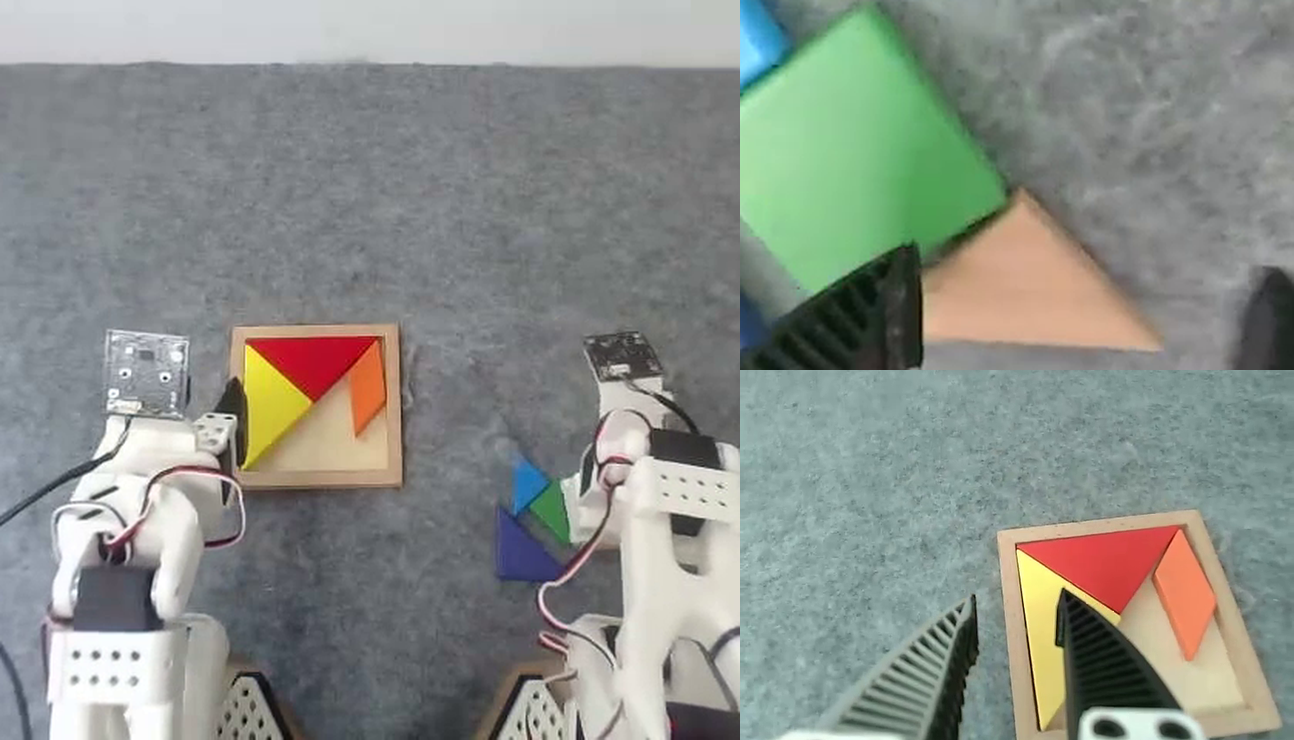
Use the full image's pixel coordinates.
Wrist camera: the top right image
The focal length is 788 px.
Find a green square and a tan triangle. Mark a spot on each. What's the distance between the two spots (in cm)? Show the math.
Green square: at (847, 149), depth ≈ 11.8 cm
Tan triangle: at (1021, 293), depth ≈ 12.7 cm
Offset in the image plane ≈ 3.5 cm
Depth offset = 12.7 − 11.8 = 0.9 cm
Distance = √(offset in the image plane² + depth offset²) = √(3.5² + 0.9²) = 3.6 cm
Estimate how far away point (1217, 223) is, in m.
0.131
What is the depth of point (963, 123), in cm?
12.2
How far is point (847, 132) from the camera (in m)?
0.117
